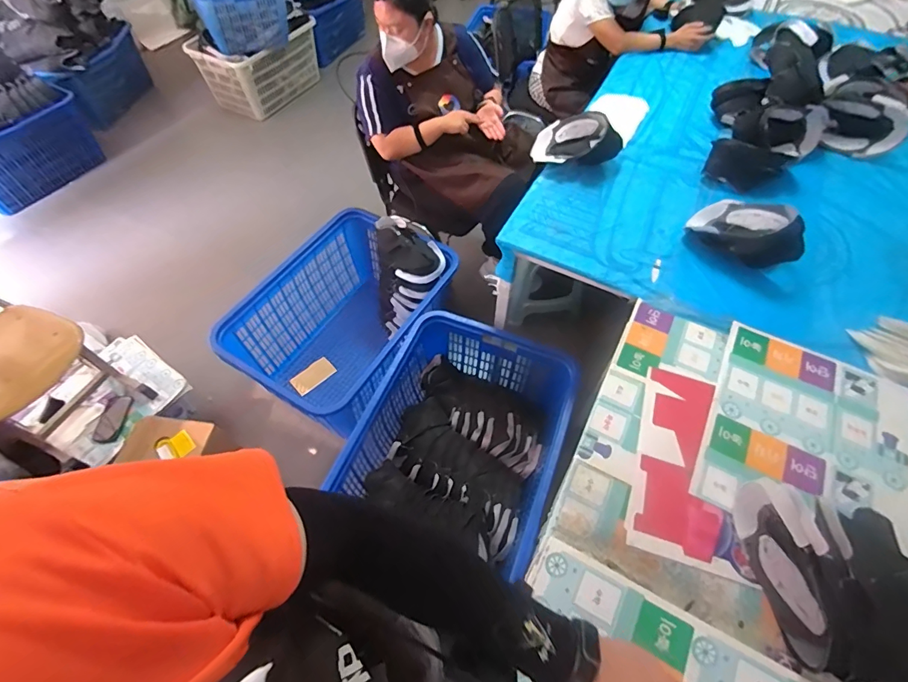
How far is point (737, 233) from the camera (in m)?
1.103
